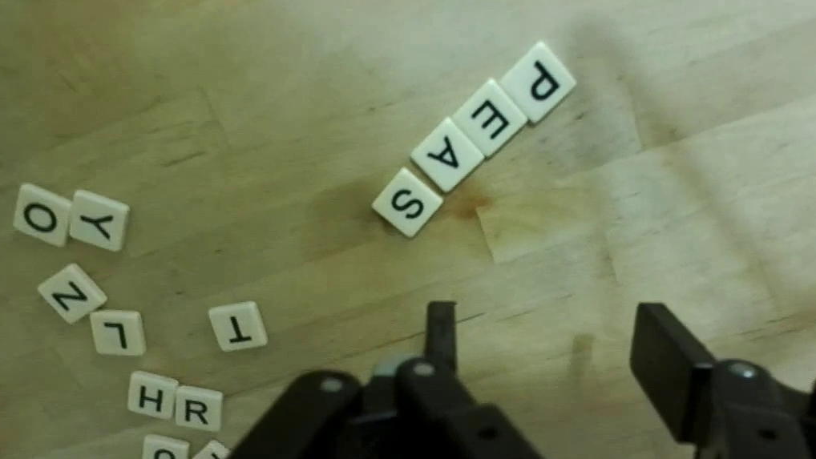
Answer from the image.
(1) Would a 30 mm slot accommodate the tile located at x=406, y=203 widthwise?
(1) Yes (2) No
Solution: 1
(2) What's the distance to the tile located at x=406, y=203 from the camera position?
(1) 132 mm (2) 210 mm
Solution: 2
